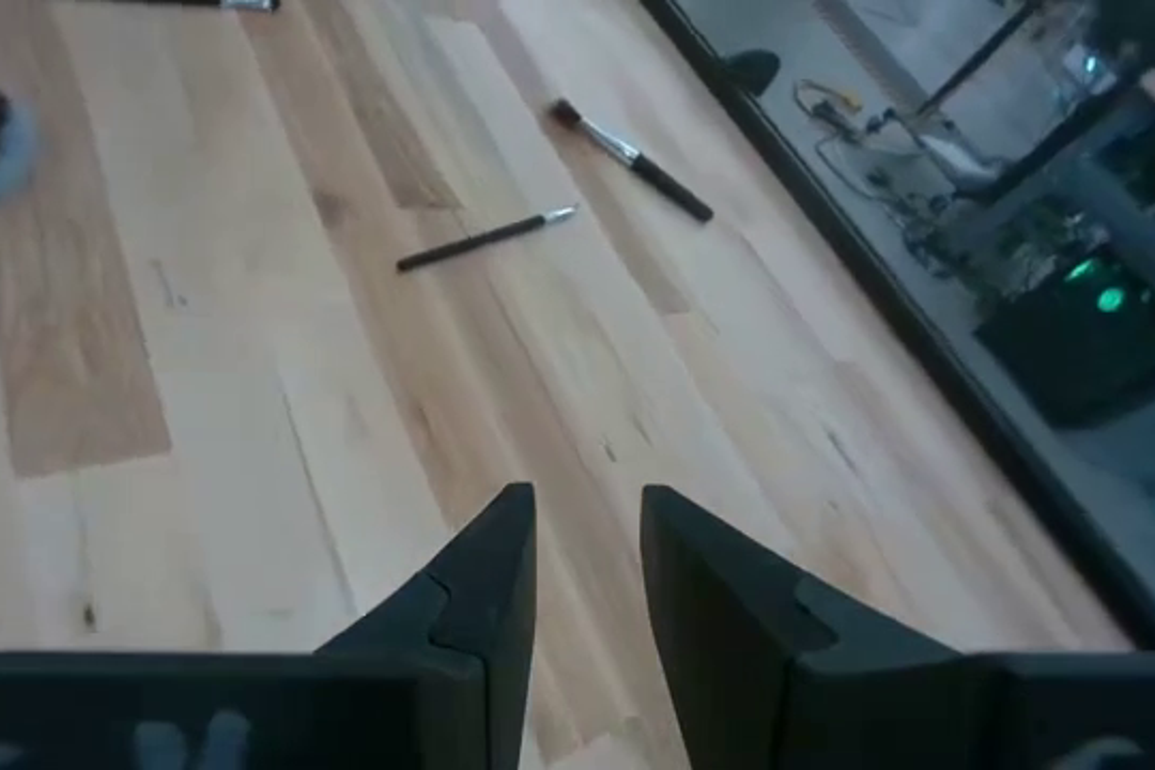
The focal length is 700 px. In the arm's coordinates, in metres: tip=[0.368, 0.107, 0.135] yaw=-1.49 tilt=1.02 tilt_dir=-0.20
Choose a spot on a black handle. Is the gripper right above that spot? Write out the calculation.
Black handle: pixel (651, 172)
Where the gripper would land: (350, 694)
Error right in the picture: about 0.161 m
Error up in the picture: about 0.356 m
Picture right, in the arm's axes = (cos(yaw), sin(yaw)) = (cos(-1.49), sin(-1.49)) = (0.081, -0.997)
Picture up, in the arm's axes = (-sin(yaw), cos(yaw)) = (0.997, 0.081)
Move = error right * picture right + error up * picture up = 0.161 * (0.081, -0.997) + 0.356 * (0.997, 0.081) = (0.368, -0.132) m
New position = tip + move = (0.368, 0.107) + (0.368, -0.132) = (0.736, -0.025) m
Length of the move = sqrt(0.368^2 + (-0.132)^2) = 0.391 m
Lined up (within 0.02 m)? 0.391 >= 0.02, so no
